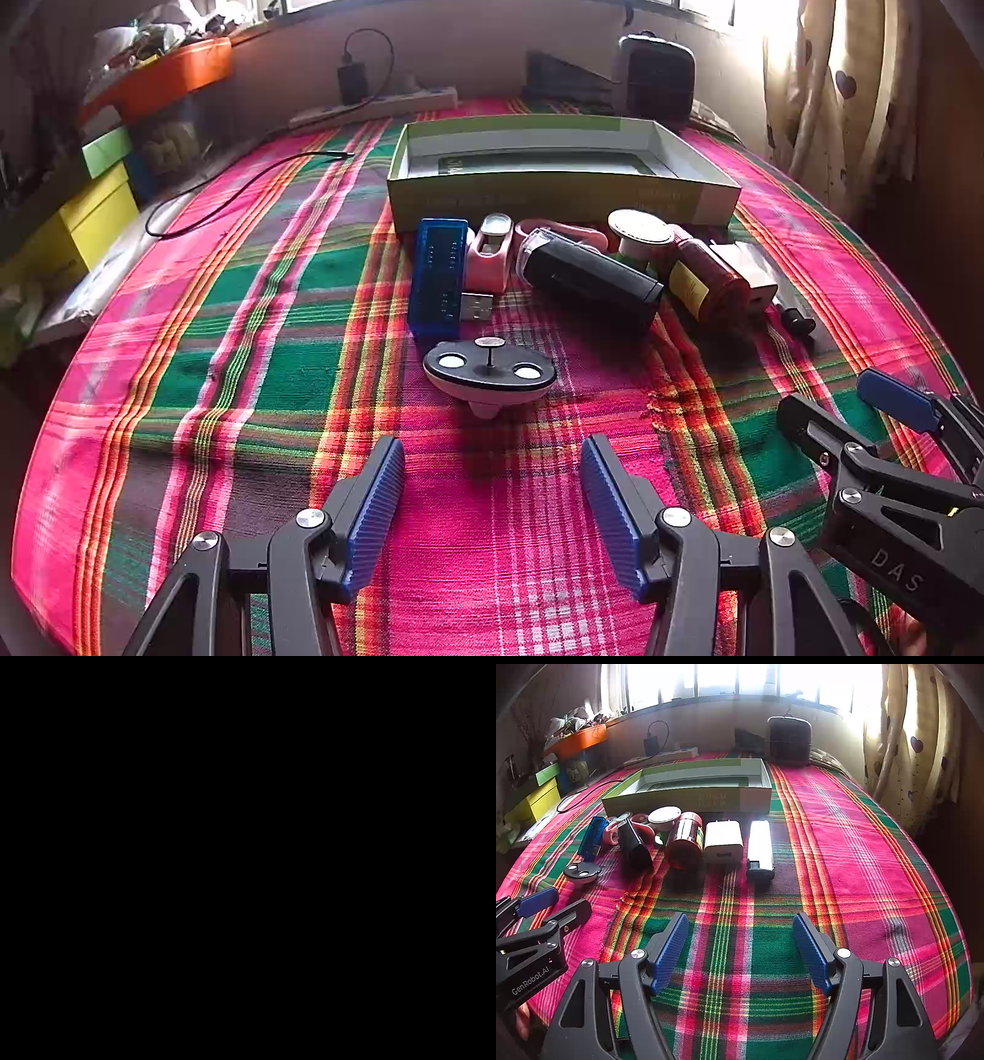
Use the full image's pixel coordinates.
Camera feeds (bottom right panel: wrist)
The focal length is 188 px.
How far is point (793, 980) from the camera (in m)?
0.095
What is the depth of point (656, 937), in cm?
8.4
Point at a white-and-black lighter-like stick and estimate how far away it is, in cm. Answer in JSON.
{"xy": [760, 850], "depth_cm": 16.4}
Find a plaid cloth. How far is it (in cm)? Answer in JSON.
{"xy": [846, 853], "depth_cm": 17.7}
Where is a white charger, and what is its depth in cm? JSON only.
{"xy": [722, 842], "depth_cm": 15.4}
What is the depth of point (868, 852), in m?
0.178
